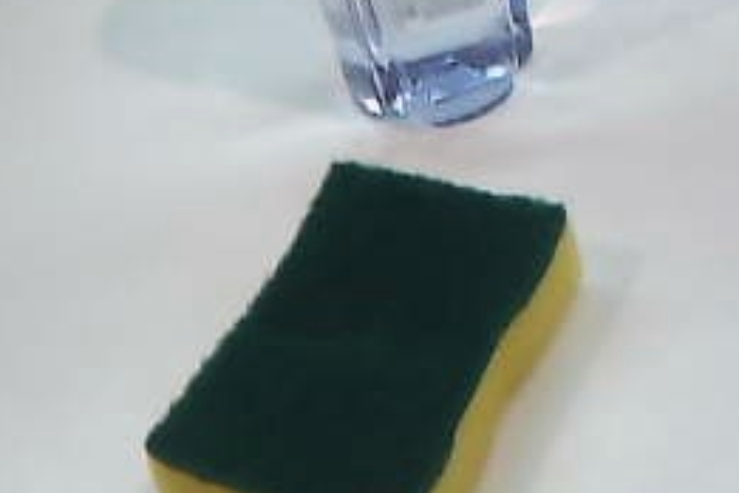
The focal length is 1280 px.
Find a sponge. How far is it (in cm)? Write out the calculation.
Location: (321, 446)
Edges: (254, 304), (494, 425)
Span in the image = √((494 − 254)² + (425 − 304)²) = 269 px
Physical span ≈ 6.7 cm
Depth = focal length × physical span / span in the image = 1280 × 6.7 / 269 = 31.9 cm
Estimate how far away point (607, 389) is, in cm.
31.7
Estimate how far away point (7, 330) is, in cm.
38.5
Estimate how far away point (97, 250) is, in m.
0.40
